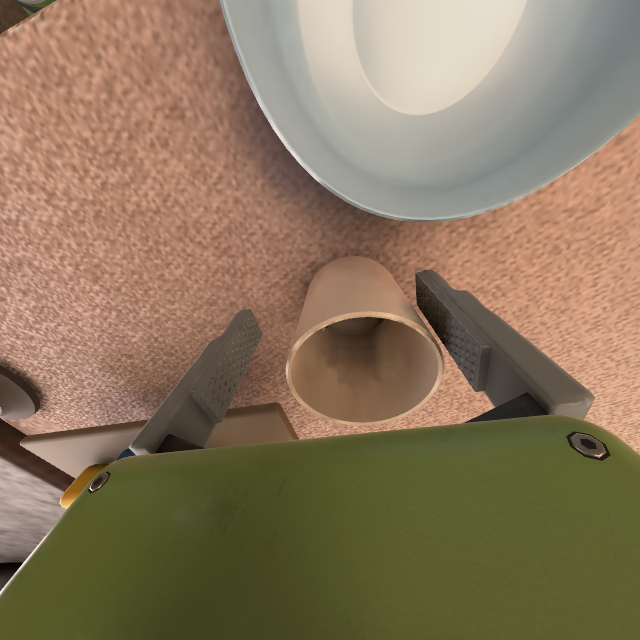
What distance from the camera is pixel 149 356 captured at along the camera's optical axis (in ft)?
0.773

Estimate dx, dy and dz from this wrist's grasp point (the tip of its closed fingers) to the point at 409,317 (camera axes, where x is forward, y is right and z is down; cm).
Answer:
(-5.2, 3.0, 0.8)

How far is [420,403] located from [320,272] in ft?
0.342

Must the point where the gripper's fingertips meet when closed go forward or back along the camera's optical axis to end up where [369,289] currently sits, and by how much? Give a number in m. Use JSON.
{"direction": "back", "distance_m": 0.035}

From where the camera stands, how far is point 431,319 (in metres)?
0.117

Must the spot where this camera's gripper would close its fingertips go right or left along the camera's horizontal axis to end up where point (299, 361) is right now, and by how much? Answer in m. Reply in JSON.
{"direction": "left", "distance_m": 0.019}

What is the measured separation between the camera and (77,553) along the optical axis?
4.0cm

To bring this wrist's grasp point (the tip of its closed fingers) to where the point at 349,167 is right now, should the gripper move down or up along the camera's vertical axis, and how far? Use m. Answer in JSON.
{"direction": "up", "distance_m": 0.073}

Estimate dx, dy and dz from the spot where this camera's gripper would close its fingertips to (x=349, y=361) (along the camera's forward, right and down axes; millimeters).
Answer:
(25, 15, 40)

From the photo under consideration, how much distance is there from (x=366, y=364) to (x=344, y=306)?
3.22 inches

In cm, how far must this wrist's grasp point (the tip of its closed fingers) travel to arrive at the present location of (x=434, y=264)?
8.8

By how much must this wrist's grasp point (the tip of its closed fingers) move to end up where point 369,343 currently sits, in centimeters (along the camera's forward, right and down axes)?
(3.7, 3.3, 2.8)

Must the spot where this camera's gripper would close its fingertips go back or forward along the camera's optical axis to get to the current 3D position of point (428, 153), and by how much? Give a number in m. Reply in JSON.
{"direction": "back", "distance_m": 0.022}

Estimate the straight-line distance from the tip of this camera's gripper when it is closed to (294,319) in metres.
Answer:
0.064

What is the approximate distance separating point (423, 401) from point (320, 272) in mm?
104

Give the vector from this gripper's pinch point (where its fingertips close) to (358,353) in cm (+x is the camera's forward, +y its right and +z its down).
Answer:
(3.2, 2.3, 3.5)

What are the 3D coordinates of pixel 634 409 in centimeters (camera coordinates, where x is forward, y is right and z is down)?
(23.7, 33.2, 9.4)

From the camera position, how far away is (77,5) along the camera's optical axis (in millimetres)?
112

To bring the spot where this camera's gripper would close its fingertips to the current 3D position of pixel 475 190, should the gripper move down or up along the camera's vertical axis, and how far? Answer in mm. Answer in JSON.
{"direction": "up", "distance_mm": 56}

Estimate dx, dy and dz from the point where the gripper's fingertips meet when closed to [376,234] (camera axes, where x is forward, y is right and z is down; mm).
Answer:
(14, 33, -52)
